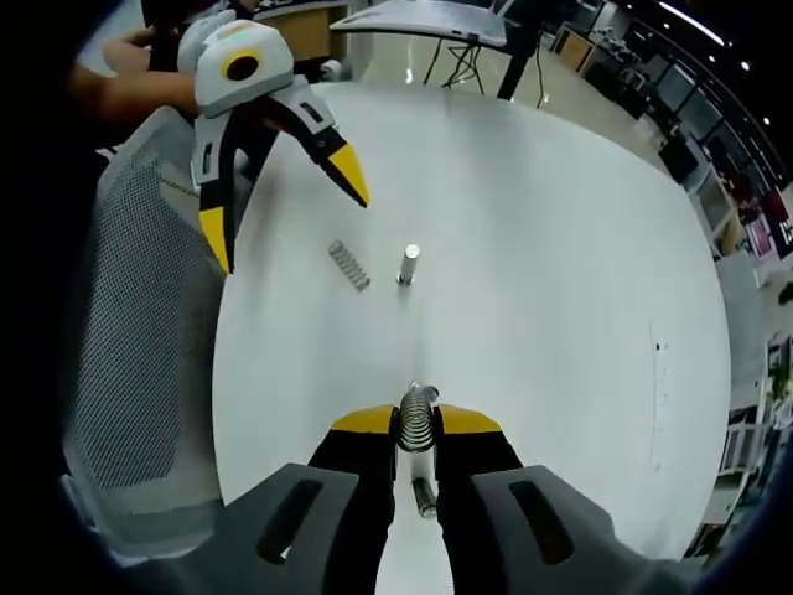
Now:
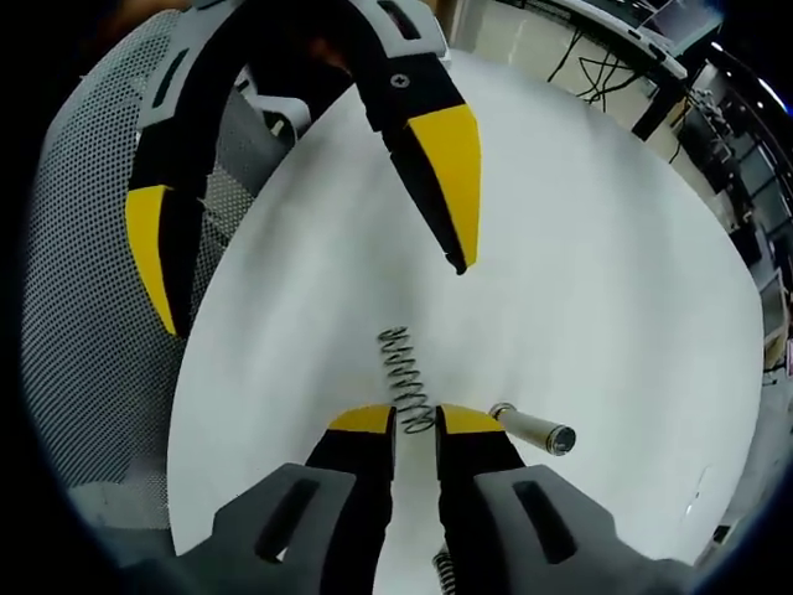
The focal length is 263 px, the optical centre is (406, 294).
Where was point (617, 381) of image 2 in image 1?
[485, 249]
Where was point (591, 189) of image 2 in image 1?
[442, 150]
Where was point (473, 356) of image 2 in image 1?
[379, 253]
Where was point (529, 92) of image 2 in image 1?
[395, 99]
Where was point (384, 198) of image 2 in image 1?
[315, 197]
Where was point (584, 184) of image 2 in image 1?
[435, 149]
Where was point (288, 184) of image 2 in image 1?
[260, 205]
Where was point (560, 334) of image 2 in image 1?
[429, 232]
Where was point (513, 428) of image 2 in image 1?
[403, 272]
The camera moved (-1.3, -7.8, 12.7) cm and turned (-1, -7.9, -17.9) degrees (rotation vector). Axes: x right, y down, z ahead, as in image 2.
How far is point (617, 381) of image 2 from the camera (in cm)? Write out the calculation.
In image 1: (485, 249)
Lens distortion: too large to triangulate
Depth ≈ 13.1 cm
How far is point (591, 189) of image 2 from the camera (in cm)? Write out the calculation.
In image 1: (442, 150)
Lens distortion: too large to triangulate
Depth ≈ 17.6 cm
